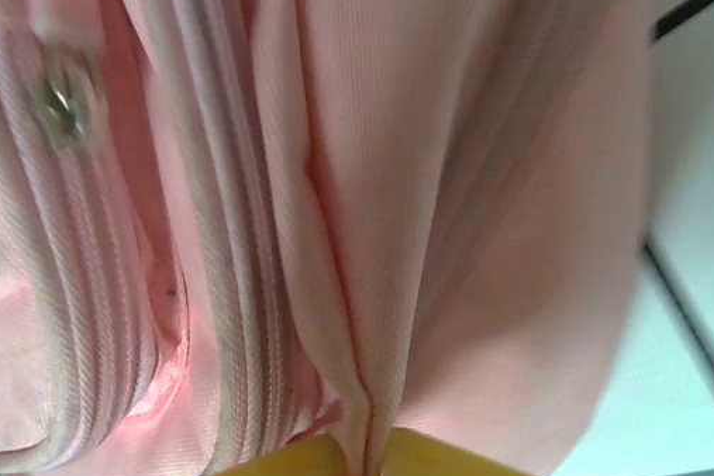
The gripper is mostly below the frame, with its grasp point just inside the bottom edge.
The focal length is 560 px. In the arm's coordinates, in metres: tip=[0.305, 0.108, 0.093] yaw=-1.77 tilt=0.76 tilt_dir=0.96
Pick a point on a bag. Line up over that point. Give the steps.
Bag: pixel (258, 180)
Going straight down, the gripper lands at: (512, 360)
Offset right in the picture: about -0.019 m
Offset up in the picture: about 0.046 m
Picture right, in the arm's axes = (cos(yaw), sin(yaw)) = (cos(-1.77), sin(-1.77)) = (-0.198, -0.980)
Picture up, in the arm's axes = (-sin(yaw), cos(yaw)) = (0.980, -0.198)
Move = offset right * picture right + offset up * picture up = -0.019 * (-0.198, -0.980) + 0.046 * (0.980, -0.198) = (0.049, 0.010) m
New position = tip + move = (0.305, 0.108) + (0.049, 0.010) = (0.354, 0.118) m
Distance to move = sqrt(0.049^2 + 0.010^2) = 0.050 m
Lined up already (within 0.02 m)? 0.050 >= 0.02, so no
